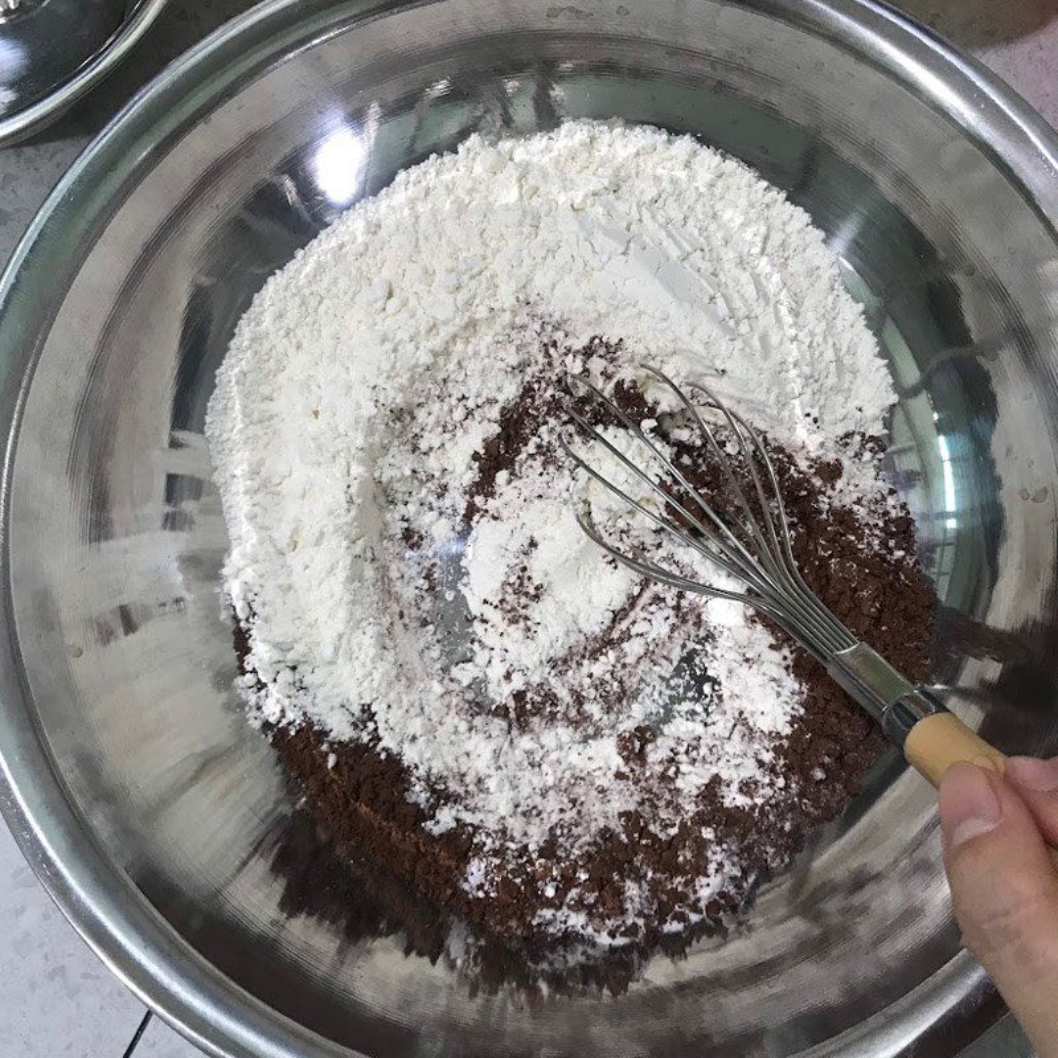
Is it more than 60 cm from the camera to the wire whisk at (745, 548)? (Y/N)
N.
How far does the surface at (78, 574) lie from the point of view of this shot?
29.9 cm.
Say how far the surface at (339, 121) is from the wire whisk at (745, 548).
15.9 cm.
So is the surface at (81, 61) further from the camera than 12 cm, would you say? (Y/N)
Y.
